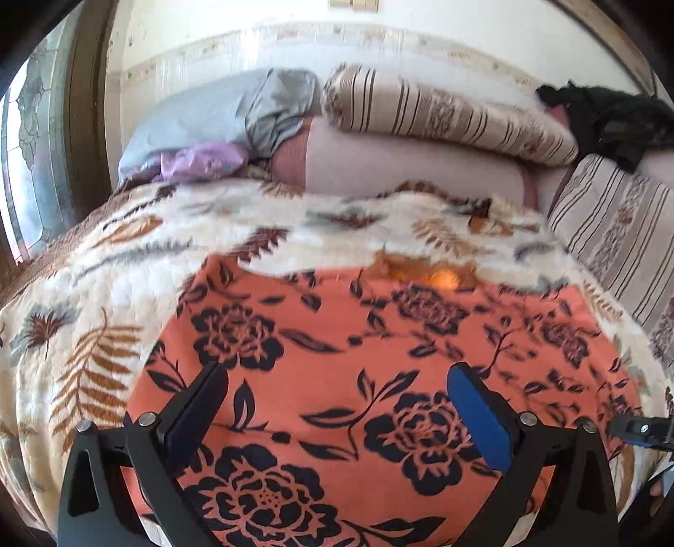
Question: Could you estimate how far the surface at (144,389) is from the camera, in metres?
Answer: 0.124 metres

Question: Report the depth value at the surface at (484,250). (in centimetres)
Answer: 40.9 centimetres

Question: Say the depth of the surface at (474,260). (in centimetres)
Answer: 36.9 centimetres

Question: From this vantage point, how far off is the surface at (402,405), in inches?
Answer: 5.7 inches

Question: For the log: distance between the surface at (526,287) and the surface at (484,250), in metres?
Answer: 0.112 metres

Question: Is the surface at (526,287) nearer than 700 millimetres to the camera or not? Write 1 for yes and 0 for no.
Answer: 1

